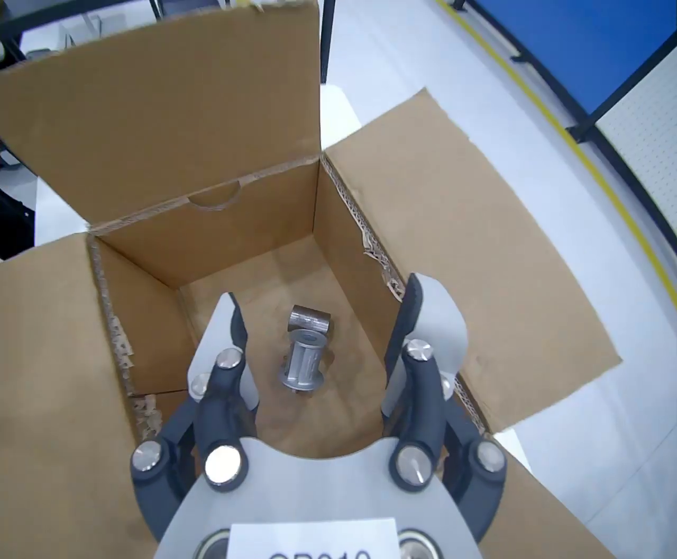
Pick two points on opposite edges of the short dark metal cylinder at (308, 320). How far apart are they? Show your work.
Physical span ≈ 5.1 cm
Edge pixels: (289, 317), (330, 325)
Apparent span = √((330 - 289)² + (325 - 317)²) = 42 px
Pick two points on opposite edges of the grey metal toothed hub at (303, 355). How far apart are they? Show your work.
Physical span ≈ 6.4 cm
Edge pixels: (300, 391), (306, 329)
Apparent span = √((306 - 300)² + (391 - 329)²) = 62 px
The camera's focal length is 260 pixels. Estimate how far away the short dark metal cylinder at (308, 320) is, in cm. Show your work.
Depth = focal length × physical span / apparent span = 260 × 5.1 / 42 = 31.6 cm
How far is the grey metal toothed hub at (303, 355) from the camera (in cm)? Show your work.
Depth = focal length × physical span / apparent span = 260 × 6.4 / 62 = 26.8 cm
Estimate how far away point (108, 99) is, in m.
0.15
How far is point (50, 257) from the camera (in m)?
0.20
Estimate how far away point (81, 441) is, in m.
0.16
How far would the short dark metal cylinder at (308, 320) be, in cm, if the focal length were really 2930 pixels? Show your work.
Depth = focal length × physical span / apparent span = 2930 × 5.1 / 42 = 355.8 cm
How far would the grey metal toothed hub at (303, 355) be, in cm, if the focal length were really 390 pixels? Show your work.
Depth = focal length × physical span / apparent span = 390 × 6.4 / 62 = 40.3 cm
